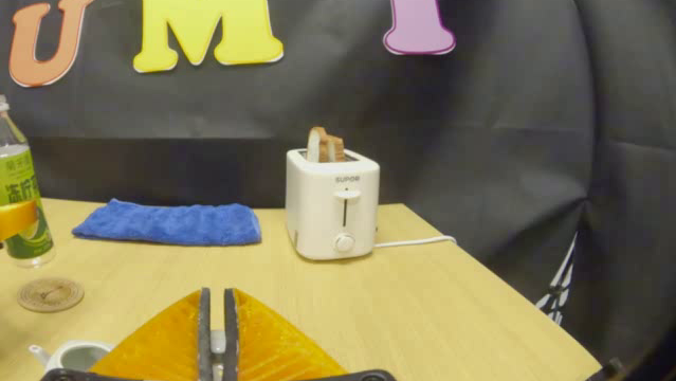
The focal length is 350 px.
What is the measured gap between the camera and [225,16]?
0.618 meters

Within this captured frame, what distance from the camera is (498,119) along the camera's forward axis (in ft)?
2.227

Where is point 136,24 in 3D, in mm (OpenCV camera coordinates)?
(-454, -448, 602)

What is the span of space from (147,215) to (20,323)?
0.402 meters

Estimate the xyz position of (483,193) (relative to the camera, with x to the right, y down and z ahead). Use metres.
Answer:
(0.345, 0.019, 0.735)

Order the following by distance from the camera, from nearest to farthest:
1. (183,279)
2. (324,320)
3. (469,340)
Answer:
1. (469,340)
2. (324,320)
3. (183,279)

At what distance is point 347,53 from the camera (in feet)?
2.107

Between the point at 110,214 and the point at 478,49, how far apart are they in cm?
87.8

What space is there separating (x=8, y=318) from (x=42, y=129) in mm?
673

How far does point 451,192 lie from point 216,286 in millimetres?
554

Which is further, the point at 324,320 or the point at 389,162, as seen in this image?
the point at 389,162

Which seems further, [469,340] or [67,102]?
[67,102]

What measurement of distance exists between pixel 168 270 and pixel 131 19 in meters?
0.670

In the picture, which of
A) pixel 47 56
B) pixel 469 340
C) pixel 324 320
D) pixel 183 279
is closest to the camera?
pixel 469 340

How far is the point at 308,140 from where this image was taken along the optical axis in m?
0.702

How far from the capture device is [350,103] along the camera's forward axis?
68.2cm

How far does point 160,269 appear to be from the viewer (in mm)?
440

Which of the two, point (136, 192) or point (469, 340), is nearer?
point (469, 340)

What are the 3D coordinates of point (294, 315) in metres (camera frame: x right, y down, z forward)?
(-0.040, 0.169, 0.376)

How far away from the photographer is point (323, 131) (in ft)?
1.935

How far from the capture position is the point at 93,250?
0.450 m

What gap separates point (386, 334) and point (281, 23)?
26.11 inches

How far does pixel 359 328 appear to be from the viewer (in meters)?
0.355
